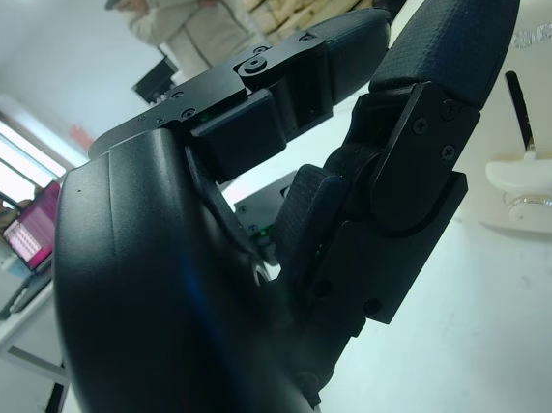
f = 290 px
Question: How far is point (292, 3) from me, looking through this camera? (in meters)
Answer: 2.470

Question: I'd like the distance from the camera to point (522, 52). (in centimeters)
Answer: 11.4

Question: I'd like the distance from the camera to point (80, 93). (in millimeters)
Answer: 3290

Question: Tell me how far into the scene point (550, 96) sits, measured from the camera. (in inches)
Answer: 4.7

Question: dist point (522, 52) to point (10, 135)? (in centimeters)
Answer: 466.6

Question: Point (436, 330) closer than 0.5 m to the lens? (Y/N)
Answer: Y

